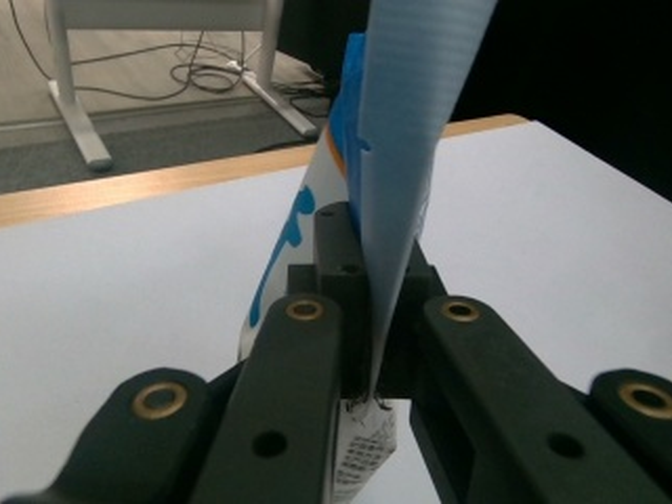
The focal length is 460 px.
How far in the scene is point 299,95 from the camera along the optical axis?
2.066m

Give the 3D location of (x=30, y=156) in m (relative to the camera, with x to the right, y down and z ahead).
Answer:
(-0.873, -0.273, 1.265)

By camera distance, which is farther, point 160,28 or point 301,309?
point 160,28

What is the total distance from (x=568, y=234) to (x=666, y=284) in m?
0.087

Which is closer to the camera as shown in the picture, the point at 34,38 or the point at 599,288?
the point at 599,288

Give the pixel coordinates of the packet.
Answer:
(406, 158)

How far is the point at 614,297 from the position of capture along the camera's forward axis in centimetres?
35.2

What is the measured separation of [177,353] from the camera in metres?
0.218

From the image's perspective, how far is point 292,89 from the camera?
207.7 centimetres

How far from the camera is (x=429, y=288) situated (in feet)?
0.290

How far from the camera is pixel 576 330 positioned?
0.311 meters

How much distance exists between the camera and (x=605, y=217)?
17.58 inches

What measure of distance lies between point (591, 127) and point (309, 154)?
1098 mm

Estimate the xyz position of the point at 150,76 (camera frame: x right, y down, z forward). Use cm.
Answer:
(-75.6, -71.4, 181.8)

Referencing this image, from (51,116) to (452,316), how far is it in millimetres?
1708

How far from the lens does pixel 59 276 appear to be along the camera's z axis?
233 mm

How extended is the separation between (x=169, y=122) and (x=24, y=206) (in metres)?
1.448

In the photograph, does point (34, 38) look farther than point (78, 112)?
Yes
